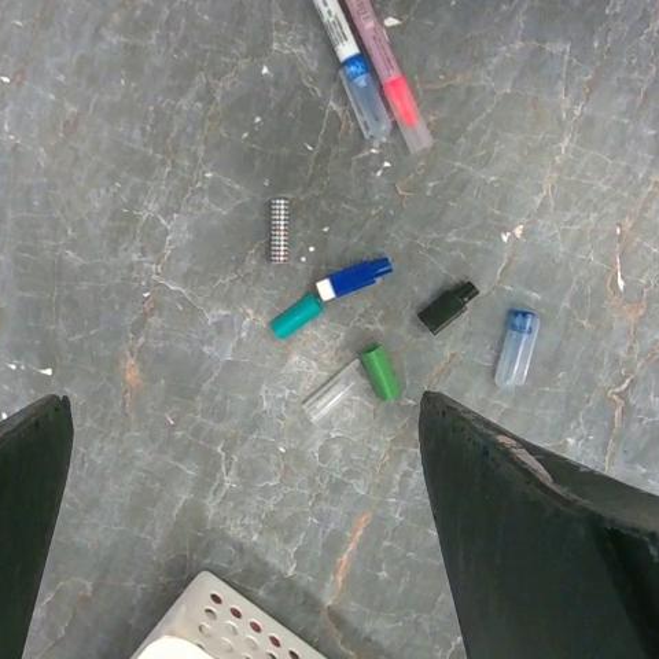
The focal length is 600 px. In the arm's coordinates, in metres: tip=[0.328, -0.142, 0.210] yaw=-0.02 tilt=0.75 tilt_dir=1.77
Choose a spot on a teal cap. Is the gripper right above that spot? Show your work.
Teal cap: pixel (304, 312)
Where the gripper would land: (315, 313)
Gap right in the picture: about -0.007 m
Gap up in the picture: about 0.001 m
Picture right, in the arm's axes = (cos(yaw), sin(yaw)) = (cos(-0.02), sin(-0.02)) = (1.000, -0.020)
Picture up, in the arm's axes = (-sin(yaw), cos(yaw)) = (0.020, 1.000)
Move = gap right * picture right + gap up * picture up = -0.007 * (1.000, -0.020) + 0.001 * (0.020, 1.000) = (-0.007, 0.001) m
Goal = tip + move = (0.328, -0.142) + (-0.007, 0.001) = (0.321, -0.141) m
Length of the move = sqrt((-0.007)^2 + 0.001^2) = 0.007 m
Lined up (within 0.02 m)? 0.007 < 0.02, so yes
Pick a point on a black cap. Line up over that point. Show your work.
Black cap: pixel (441, 312)
Where the gripper would land: (315, 313)
Gap right in the picture: about 0.068 m
Gap up in the picture: about 0.001 m
Picture right, in the arm's axes = (cos(yaw), sin(yaw)) = (cos(-0.02), sin(-0.02)) = (1.000, -0.020)
Picture up, in the arm's axes = (-sin(yaw), cos(yaw)) = (0.020, 1.000)
Move = gap right * picture right + gap up * picture up = 0.068 * (1.000, -0.020) + 0.001 * (0.020, 1.000) = (0.068, 0.000) m
Goal = tip + move = (0.328, -0.142) + (0.068, 0.000) = (0.396, -0.142) m
Length of the move = sqrt(0.068^2 + 0.000^2) = 0.068 m
Lined up to begin with (within 0.02 m)? 0.068 >= 0.02, so no
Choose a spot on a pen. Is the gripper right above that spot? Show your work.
Pen: pixel (397, 89)
Where the gripper would land: (315, 313)
Gap right in the picture: about 0.042 m
Gap up in the picture: about 0.117 m
Picture right, in the arm's axes = (cos(yaw), sin(yaw)) = (cos(-0.02), sin(-0.02)) = (1.000, -0.020)
Picture up, in the arm's axes = (-sin(yaw), cos(yaw)) = (0.020, 1.000)
Move = gap right * picture right + gap up * picture up = 0.042 * (1.000, -0.020) + 0.117 * (0.020, 1.000) = (0.044, 0.116) m
Goal = tip + move = (0.328, -0.142) + (0.044, 0.116) = (0.372, -0.026) m
Length of the move = sqrt(0.044^2 + 0.116^2) = 0.124 m
Lined up (within 0.02 m)? 0.124 >= 0.02, so no
